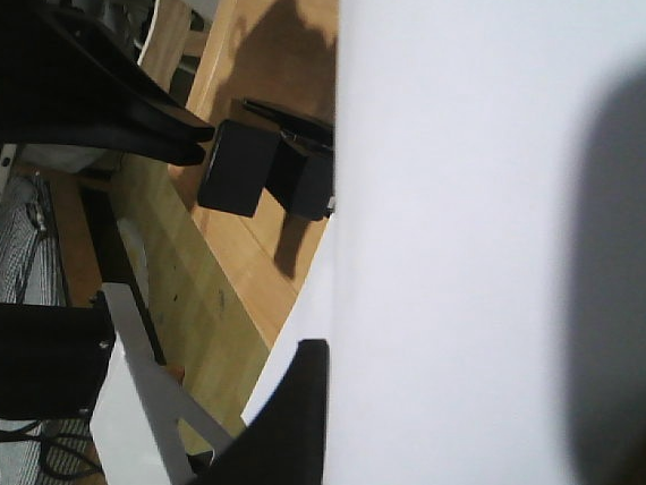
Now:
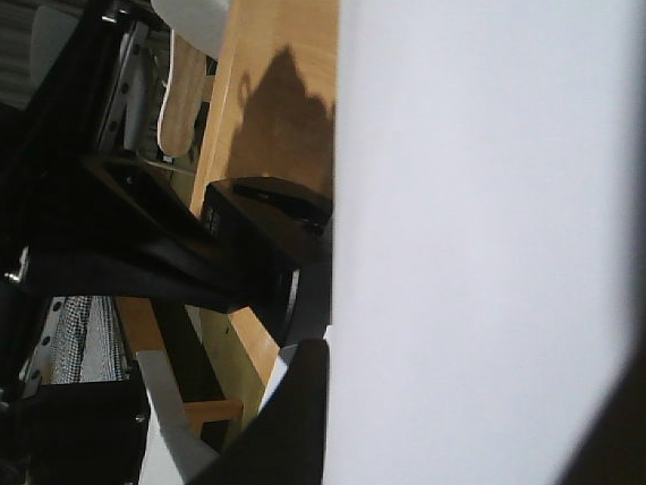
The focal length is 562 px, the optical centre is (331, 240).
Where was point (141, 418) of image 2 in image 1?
[104, 345]
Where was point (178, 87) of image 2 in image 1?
[159, 39]
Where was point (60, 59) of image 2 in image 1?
out of view
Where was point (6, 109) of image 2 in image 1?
out of view
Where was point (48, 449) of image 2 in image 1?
[2, 365]
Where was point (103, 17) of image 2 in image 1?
out of view
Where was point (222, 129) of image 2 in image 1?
[215, 67]
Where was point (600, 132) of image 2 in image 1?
out of view
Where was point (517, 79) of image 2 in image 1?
out of view
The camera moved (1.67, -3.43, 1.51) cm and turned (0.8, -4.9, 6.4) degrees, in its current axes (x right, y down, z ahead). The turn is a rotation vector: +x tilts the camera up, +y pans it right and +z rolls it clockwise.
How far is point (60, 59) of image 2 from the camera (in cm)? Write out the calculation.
Match in image 1: out of view, so can't triangulate
Depth ≈ 19.9 cm
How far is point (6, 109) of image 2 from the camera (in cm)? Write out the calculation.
Match in image 1: out of view, so can't triangulate
Depth ≈ 20.3 cm
